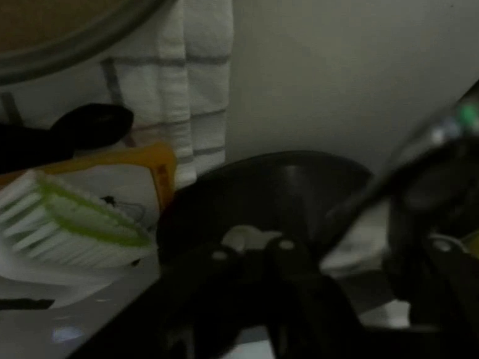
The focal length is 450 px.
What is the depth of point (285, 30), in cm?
21.2
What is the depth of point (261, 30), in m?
0.209
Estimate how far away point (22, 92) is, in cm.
15.6
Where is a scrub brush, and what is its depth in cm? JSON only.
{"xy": [50, 236], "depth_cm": 17.1}
